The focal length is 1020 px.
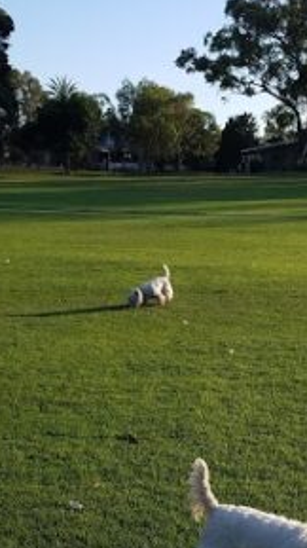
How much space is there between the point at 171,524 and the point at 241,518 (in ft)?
2.84

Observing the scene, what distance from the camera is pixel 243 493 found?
533 centimetres

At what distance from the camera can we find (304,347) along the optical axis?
9.28m

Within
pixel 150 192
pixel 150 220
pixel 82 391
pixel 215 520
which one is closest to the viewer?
pixel 215 520

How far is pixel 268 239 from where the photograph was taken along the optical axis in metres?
21.4

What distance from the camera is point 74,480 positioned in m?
5.61

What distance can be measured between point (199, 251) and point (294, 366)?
34.0ft

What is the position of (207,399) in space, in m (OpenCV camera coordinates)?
(0.39, 0.91, 7.36)

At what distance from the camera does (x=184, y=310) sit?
1164 centimetres

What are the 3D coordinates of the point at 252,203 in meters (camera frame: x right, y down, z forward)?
(3.61, -2.53, 37.16)

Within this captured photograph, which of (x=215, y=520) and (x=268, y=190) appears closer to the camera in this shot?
(x=215, y=520)

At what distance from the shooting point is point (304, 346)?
30.8 ft

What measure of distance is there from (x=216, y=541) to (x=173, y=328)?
633cm

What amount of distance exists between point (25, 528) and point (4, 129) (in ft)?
252

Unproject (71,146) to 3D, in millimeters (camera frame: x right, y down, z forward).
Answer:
(-6150, -9451, 77208)

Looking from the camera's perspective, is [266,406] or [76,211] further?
[76,211]

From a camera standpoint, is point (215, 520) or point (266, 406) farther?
point (266, 406)

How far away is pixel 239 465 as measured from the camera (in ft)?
19.1

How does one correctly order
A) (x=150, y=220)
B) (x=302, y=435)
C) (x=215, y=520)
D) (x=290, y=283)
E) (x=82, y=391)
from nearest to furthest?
1. (x=215, y=520)
2. (x=302, y=435)
3. (x=82, y=391)
4. (x=290, y=283)
5. (x=150, y=220)

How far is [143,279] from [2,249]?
16.3 feet

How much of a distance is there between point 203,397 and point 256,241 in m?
13.7

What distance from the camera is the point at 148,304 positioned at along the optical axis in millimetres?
11754

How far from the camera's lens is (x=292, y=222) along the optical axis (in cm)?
2701
